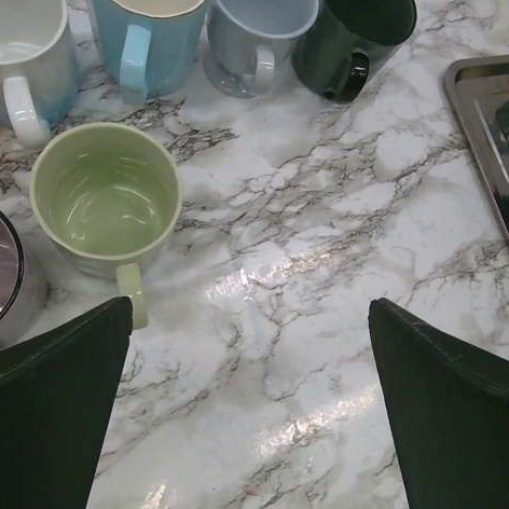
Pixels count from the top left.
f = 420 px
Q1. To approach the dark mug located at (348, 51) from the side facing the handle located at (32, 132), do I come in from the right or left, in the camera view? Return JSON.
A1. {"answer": "left"}

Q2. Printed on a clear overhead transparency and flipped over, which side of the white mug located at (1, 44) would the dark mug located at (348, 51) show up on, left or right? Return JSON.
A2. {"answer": "left"}

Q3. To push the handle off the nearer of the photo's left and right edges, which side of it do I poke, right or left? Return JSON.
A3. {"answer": "right"}

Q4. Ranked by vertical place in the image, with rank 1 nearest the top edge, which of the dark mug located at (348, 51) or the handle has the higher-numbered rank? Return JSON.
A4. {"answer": "the handle"}

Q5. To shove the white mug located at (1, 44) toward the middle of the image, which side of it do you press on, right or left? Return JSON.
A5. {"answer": "left"}

